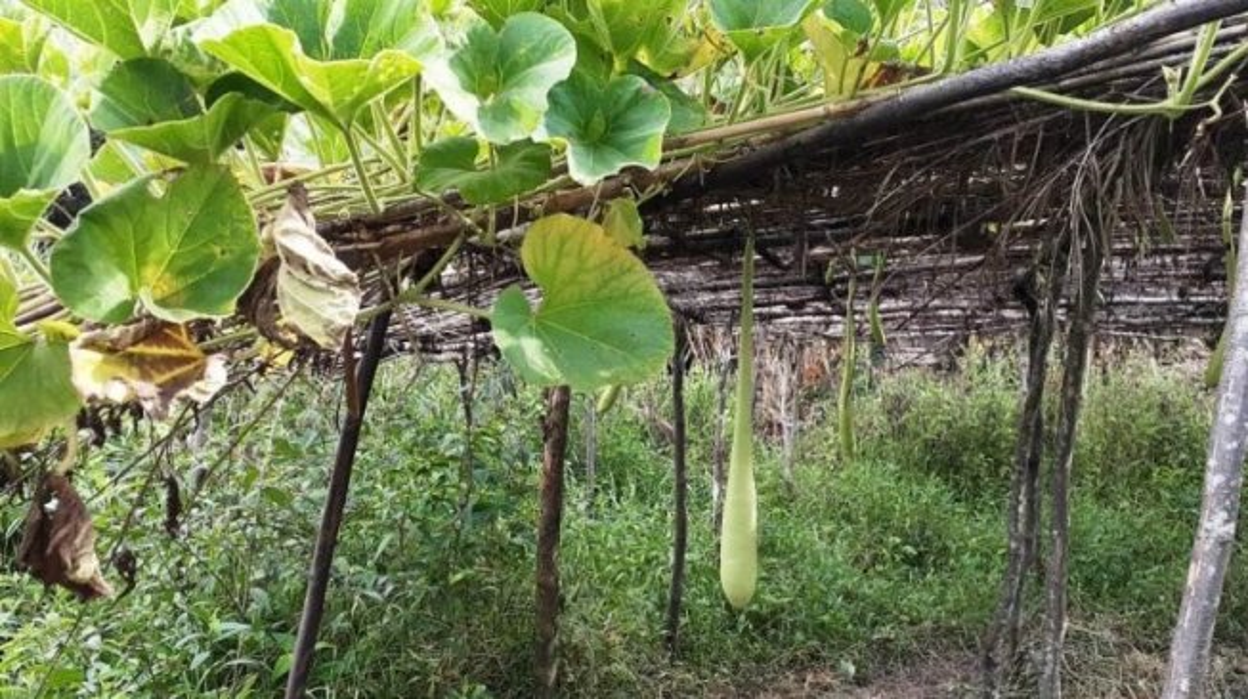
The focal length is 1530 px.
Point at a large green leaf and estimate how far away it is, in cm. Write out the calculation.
Pixel: (159, 251)
Edges: (52, 281), (255, 224)
Size in the image = √((255 − 52)² + (281 − 224)²) = 211 px
Physical size ≈ 21.4 cm
Distance = focal length × physical size ÷ size in the image = 1530 × 21.4 ÷ 211 = 155.2 cm
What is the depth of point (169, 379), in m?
1.637
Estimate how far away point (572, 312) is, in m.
1.916
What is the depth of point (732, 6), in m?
1.888
